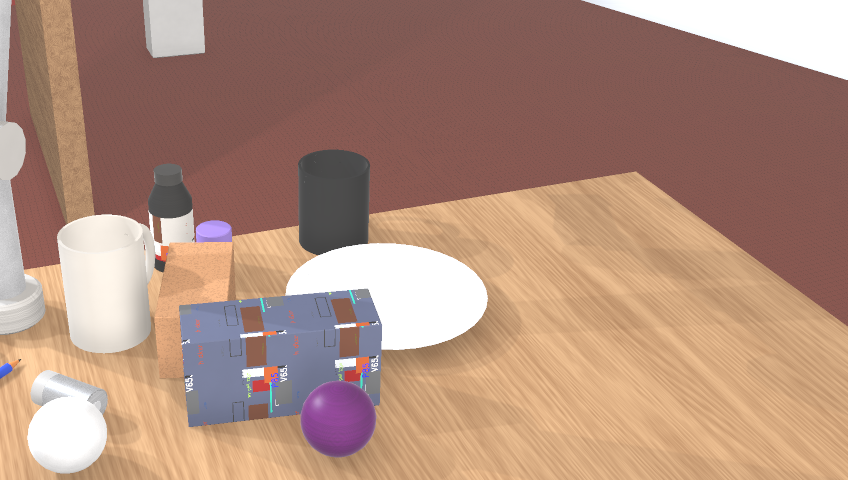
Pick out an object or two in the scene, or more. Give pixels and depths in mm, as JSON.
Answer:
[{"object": "box", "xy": [276, 353], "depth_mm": 977}]

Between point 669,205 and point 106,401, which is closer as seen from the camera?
point 106,401

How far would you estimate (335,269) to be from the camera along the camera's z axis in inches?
48.34

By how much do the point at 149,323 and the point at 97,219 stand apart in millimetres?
118

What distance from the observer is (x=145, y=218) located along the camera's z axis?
113.03 inches

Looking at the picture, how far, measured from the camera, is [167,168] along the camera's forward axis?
1.194m

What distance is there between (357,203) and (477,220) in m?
0.187

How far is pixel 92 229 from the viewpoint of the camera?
1.104 metres

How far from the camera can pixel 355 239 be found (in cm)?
127.8

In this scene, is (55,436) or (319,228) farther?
(319,228)

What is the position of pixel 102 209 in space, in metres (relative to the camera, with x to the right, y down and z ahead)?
(-0.854, -0.081, 2.904)

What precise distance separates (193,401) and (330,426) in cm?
13.8

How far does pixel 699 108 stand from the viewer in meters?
3.743

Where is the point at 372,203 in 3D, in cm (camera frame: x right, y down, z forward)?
(-14.2, -10.0, 300.6)

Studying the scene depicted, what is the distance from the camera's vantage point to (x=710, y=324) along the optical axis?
1.186 m

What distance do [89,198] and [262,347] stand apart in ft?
6.297

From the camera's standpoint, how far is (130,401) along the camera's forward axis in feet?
3.357

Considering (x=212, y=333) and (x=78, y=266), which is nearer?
(x=212, y=333)
